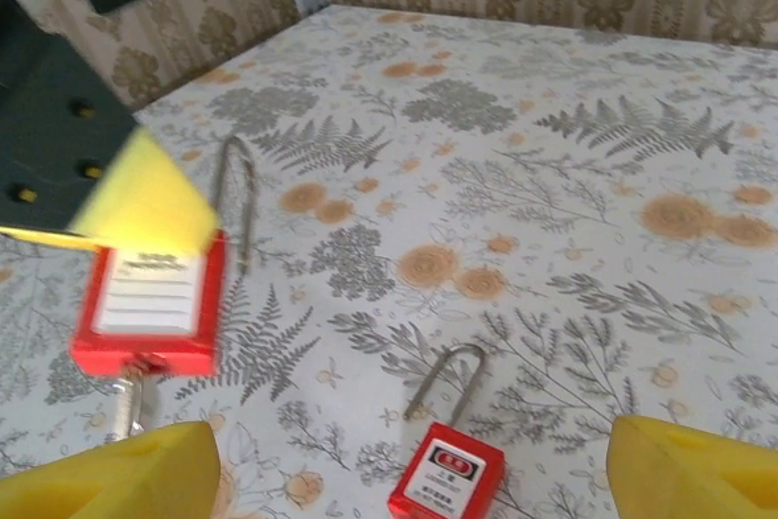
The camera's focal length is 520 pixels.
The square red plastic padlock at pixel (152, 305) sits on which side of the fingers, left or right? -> Going by the photo, left.
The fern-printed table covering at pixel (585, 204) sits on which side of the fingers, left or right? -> Going by the photo, right.
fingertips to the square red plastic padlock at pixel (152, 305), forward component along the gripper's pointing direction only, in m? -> About 0.064 m along the axis.
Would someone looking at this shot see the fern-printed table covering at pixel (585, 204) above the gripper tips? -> Yes.
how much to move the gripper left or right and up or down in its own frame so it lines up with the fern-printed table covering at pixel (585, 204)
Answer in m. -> It's 0.132 m to the right and 0.058 m down.
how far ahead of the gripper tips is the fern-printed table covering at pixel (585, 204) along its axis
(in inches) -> About 11.2 in.
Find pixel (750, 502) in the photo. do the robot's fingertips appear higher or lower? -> In the photo, the robot's fingertips appear higher than pixel (750, 502).
